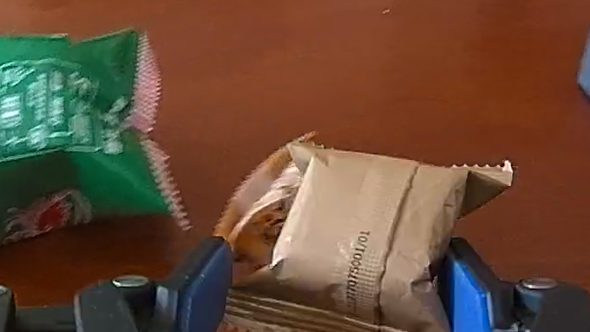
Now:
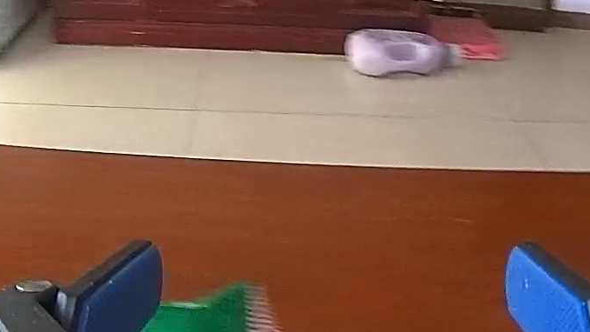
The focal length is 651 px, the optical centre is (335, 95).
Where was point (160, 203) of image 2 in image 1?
[74, 2]
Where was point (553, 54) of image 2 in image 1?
out of view
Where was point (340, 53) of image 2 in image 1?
out of view
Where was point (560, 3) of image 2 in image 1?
out of view
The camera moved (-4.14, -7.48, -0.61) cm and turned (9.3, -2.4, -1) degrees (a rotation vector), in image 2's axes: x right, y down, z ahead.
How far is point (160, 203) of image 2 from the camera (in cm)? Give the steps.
Same point in image 1: (74, 2)
Lens distortion: too large to triangulate
Estimated depth ≈ 44.8 cm
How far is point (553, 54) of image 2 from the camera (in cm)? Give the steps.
Same point in image 1: out of view, so can't triangulate
Estimated depth ≈ 221.5 cm
